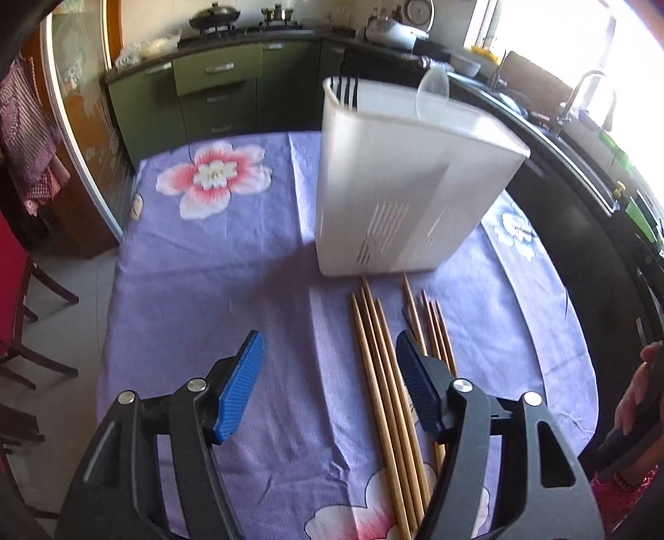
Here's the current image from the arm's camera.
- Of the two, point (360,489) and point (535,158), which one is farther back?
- point (535,158)
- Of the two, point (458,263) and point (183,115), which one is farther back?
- point (183,115)
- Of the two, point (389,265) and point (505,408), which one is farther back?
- point (389,265)
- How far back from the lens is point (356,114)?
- 100 millimeters from the camera.
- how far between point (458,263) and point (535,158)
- They're about 566 millimeters apart.
